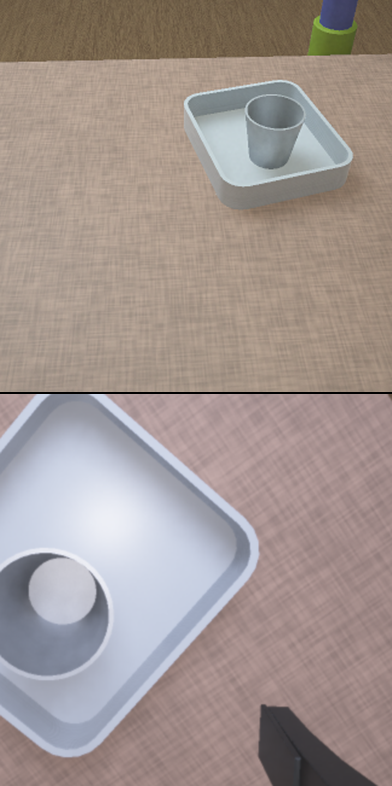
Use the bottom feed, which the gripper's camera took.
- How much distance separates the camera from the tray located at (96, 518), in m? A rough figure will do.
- around 0.36m
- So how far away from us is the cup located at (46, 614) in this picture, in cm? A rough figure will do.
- around 37cm
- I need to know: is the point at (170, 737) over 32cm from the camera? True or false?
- true
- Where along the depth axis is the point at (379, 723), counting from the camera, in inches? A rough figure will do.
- around 17in
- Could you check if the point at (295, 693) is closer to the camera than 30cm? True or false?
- false
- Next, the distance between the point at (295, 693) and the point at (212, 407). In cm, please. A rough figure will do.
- around 25cm
